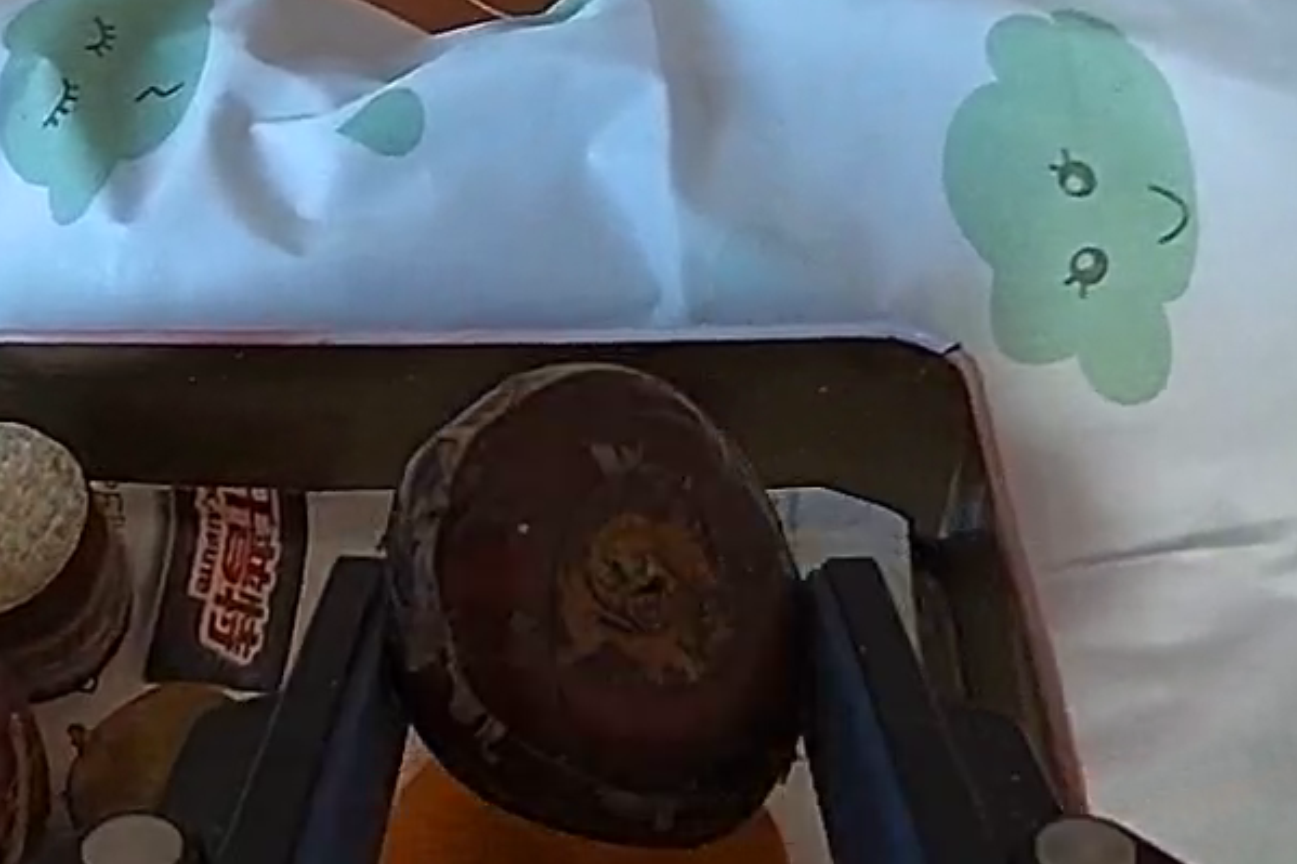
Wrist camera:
the dark brown round fruit at (583, 544) how wide
roughly 3.3 centimeters
How far off is the dark brown round fruit at (583, 544) from whoever took this picture?
roughly 10.4 centimeters
